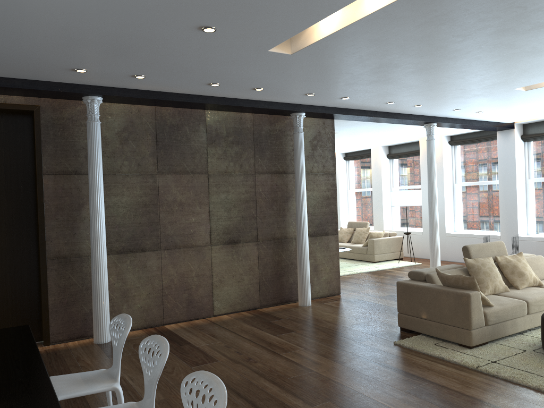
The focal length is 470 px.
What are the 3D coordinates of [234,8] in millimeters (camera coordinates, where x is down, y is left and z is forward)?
(-1415, 274, 3405)

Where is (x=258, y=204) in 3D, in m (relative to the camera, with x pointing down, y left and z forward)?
(0.01, 0.19, 7.01)

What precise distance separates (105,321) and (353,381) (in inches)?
120

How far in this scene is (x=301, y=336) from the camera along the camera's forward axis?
550 cm

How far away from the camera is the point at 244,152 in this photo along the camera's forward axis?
6.90 metres

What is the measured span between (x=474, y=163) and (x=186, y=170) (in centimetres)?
741

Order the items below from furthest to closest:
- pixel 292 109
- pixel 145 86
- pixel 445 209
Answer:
pixel 445 209
pixel 292 109
pixel 145 86

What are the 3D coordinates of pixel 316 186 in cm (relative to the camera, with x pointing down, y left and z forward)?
(-28, -71, 757)

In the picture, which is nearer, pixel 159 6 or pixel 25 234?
pixel 159 6

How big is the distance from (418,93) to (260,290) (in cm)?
360

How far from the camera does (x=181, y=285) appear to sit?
6366mm

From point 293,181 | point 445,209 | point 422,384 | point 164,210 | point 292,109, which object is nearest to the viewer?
point 422,384

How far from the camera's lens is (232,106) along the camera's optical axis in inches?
251

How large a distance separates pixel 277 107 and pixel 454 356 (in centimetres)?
394

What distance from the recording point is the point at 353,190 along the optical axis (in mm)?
14474

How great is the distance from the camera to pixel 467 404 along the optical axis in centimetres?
357

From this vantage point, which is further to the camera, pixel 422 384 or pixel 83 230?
pixel 83 230

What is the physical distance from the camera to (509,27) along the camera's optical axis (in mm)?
4015

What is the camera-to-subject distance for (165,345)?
8.52 feet

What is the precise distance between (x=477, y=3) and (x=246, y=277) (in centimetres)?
465

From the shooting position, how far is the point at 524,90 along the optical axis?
6568 millimetres

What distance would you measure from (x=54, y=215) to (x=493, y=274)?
5254mm

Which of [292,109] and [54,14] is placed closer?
[54,14]
